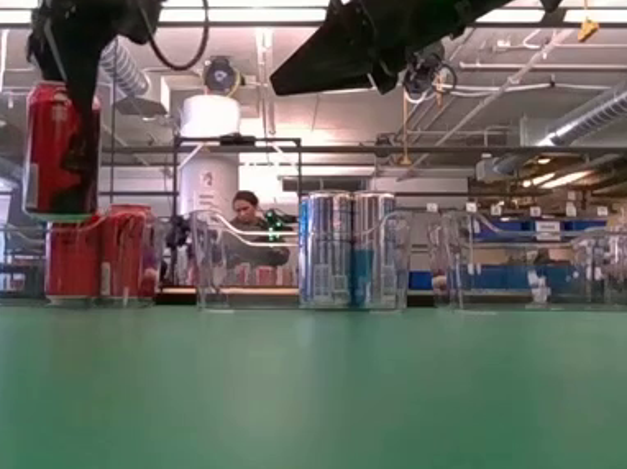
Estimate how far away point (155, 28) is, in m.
0.52
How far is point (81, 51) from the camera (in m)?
0.46
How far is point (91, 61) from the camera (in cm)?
46.8
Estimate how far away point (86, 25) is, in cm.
44.5
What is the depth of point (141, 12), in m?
0.51
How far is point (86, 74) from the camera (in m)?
0.47
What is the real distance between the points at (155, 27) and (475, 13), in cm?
29.7
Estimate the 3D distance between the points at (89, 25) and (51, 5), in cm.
3.2
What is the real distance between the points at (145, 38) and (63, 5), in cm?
9.2
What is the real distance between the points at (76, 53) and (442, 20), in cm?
30.1
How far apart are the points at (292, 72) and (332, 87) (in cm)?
4.0
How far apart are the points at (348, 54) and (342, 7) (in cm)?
3.2
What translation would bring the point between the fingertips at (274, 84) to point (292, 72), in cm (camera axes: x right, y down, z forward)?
1.3, -0.4, -1.7
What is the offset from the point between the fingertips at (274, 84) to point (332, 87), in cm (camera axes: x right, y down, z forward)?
4.5, 0.1, 0.6
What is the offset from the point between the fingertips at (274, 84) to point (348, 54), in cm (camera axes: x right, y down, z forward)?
5.2, -1.1, -3.8
